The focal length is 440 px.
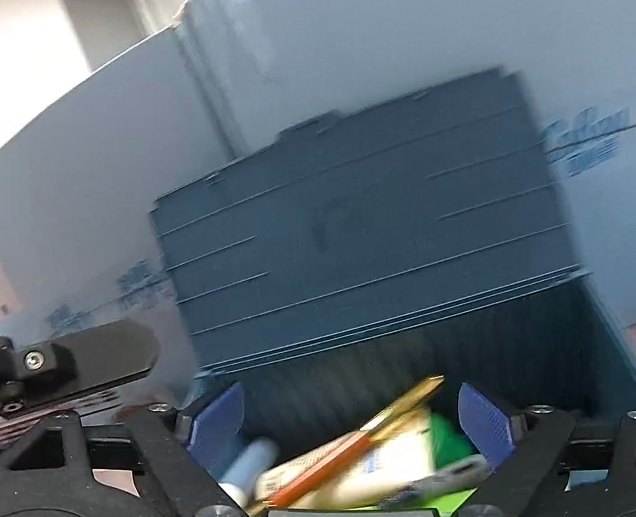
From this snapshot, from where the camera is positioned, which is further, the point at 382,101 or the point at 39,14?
the point at 39,14

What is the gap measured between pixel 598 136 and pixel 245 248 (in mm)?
182

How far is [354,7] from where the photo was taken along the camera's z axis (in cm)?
17.3

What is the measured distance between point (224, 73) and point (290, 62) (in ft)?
0.10

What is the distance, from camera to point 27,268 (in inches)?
10.72

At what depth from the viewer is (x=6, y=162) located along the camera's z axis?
23.8 cm

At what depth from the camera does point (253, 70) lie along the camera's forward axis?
18.9cm

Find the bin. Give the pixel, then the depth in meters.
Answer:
[401,360], 0.200 meters

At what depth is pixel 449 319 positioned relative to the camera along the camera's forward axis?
0.617ft

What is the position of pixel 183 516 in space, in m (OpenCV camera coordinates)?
(-0.020, 0.037, 0.055)

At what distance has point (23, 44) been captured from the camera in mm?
2117

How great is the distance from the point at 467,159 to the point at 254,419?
17.2 centimetres

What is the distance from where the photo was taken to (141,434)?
8.2 cm

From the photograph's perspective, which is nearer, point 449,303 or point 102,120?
point 449,303

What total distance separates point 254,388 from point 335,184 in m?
0.11

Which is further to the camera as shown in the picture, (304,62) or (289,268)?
(289,268)

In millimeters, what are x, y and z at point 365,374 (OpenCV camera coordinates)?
(22, 55, 206)

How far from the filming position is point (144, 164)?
0.778ft
